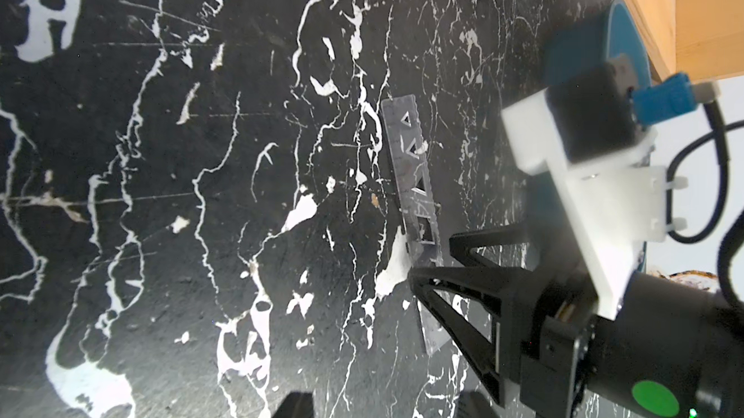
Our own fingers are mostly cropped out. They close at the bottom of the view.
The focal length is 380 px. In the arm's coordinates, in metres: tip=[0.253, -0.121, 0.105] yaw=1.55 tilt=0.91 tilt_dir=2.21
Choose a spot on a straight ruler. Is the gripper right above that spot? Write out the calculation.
Straight ruler: at (410, 173)
Spot straight below the gripper: (231, 330)
Gap right in the image ≈ 0.113 m
Gap up in the image ≈ 0.070 m
Image right, in the arm's axes = (cos(yaw), sin(yaw)) = (cos(1.55), sin(1.55)) = (0.021, 1.000)
Image up, in the arm's axes = (-sin(yaw), cos(yaw)) = (-1.000, 0.021)
Move = gap right × image right + gap up × image up = 0.113 × (0.021, 1.000) + 0.070 × (-1.000, 0.021) = (-0.068, 0.114) m
Target = tip + move = (0.253, -0.121) + (-0.068, 0.114) = (0.185, -0.007) m
Length of the move = √((-0.068)² + 0.114²) = 0.133 m
Lined up (within 0.02 m)? 0.133 ≥ 0.02, so no
